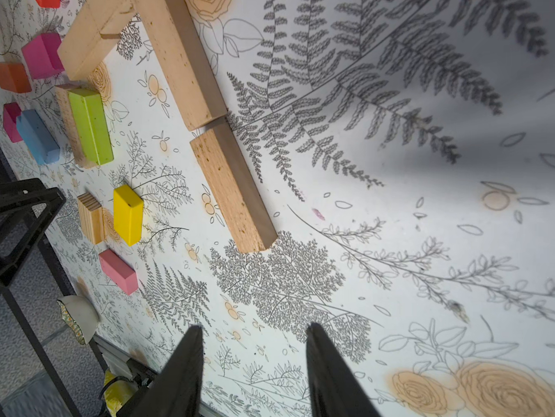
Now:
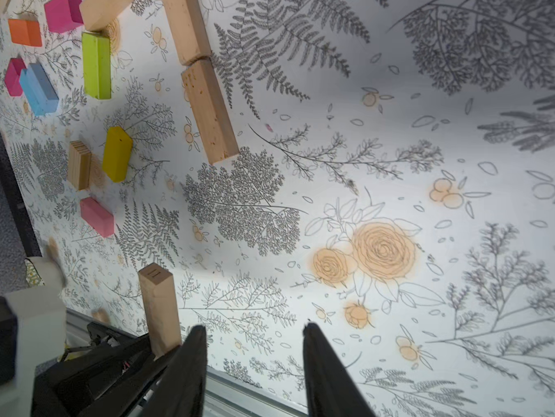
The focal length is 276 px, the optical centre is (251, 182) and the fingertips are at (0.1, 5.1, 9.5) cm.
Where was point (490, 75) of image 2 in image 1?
out of view
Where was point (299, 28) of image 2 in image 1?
[363, 85]
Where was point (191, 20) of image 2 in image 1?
[195, 75]
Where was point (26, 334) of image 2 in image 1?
out of view
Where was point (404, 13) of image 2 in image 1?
out of view
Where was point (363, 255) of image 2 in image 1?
[475, 396]
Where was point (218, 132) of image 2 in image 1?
[247, 219]
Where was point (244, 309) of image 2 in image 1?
[297, 400]
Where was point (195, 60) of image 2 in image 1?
[206, 127]
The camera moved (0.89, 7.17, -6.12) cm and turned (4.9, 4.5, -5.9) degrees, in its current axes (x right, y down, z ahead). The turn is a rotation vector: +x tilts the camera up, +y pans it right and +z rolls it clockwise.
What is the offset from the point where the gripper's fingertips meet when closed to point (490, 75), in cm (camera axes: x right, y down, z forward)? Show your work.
Same point in image 1: out of view, so can't triangulate
Estimated depth ≈ 13.7 cm
Right of the camera ≈ 11.9 cm
Down from the camera ≈ -5.0 cm
Offset = (right, down, depth) − fingertips = (11.9, -5.0, 13.7) − (0.1, 5.1, 9.5) = (11.8, -10.1, 4.2) cm
Between the fingers? no
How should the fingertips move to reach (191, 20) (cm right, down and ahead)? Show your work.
Same point in image 1: (195, 75)
Lens distortion: small, but non-square pixels can throw off triangulation
Estimated depth ≈ 21.4 cm
Right of the camera ≈ -4.6 cm
Down from the camera ≈ -11.7 cm
Offset = (right, down, depth) − fingertips = (-4.6, -11.7, 21.4) − (0.1, 5.1, 9.5) = (-4.7, -16.8, 11.9) cm
Between the fingers? no
